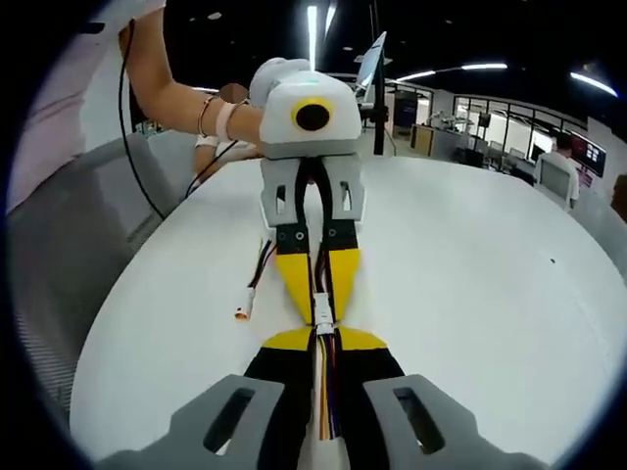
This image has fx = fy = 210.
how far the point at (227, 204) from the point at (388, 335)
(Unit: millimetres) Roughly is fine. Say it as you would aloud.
Two hundred seventy-six millimetres

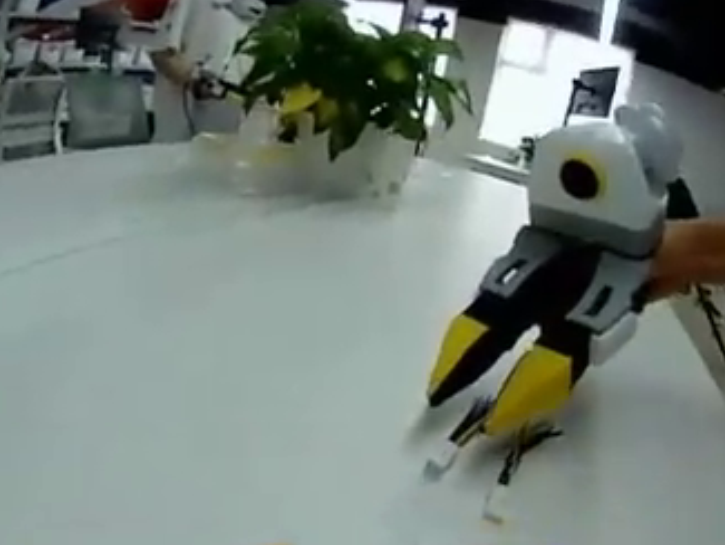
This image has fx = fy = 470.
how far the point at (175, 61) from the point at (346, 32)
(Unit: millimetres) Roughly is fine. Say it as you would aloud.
Nine hundred fifty-one millimetres

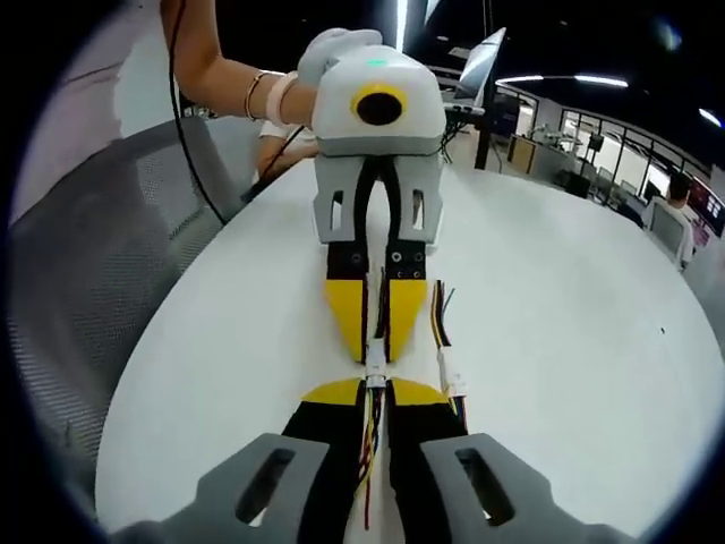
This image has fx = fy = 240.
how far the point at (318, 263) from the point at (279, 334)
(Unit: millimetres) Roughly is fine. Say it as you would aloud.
Seventy-six millimetres

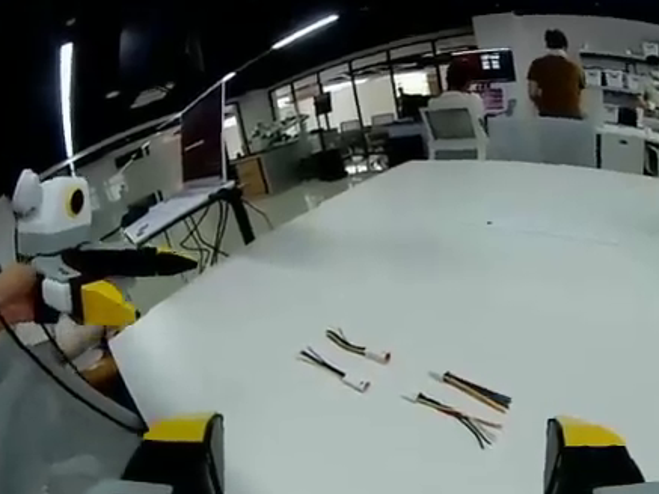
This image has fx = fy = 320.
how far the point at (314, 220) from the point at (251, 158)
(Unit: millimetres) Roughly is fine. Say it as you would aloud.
Four thousand four hundred fifty-one millimetres

